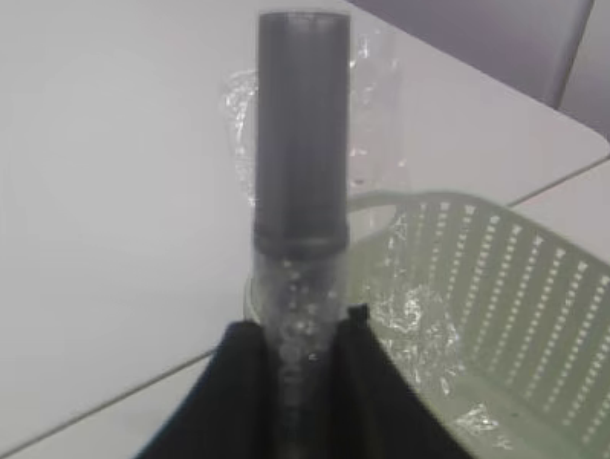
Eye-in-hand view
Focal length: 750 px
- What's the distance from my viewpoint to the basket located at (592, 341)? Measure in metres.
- It's about 0.344 m away.
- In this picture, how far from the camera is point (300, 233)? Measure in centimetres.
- It's 10.1 cm away.
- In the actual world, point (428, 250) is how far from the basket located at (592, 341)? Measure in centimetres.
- The distance is about 8.2 cm.
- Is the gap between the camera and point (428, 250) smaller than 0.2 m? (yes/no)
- No.
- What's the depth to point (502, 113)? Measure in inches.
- 24.9 in.
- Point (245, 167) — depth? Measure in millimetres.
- Looks like 305 mm.
